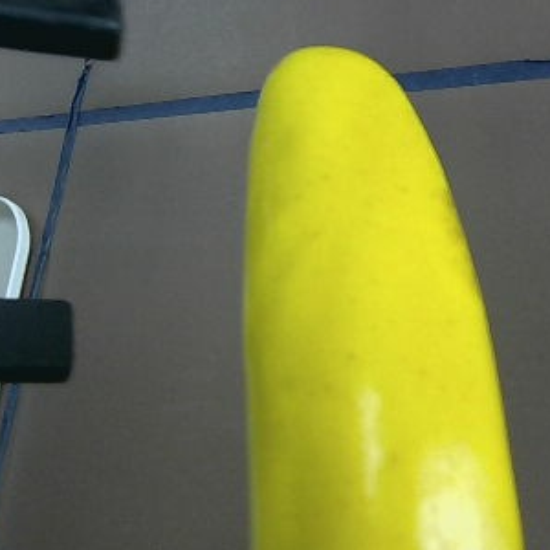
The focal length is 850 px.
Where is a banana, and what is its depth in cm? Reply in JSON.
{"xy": [384, 490], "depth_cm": 10.7}
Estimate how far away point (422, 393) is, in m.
0.11
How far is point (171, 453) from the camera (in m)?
0.42
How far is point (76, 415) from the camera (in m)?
0.46
